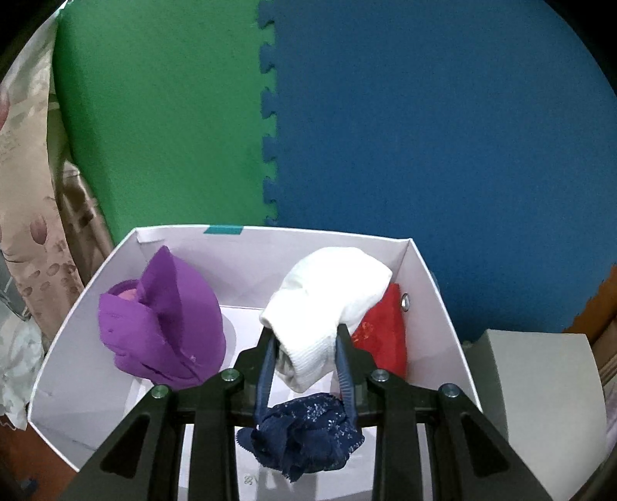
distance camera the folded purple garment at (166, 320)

14.9 cm

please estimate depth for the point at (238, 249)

22.1 cm

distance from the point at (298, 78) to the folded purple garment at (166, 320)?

31.9 cm

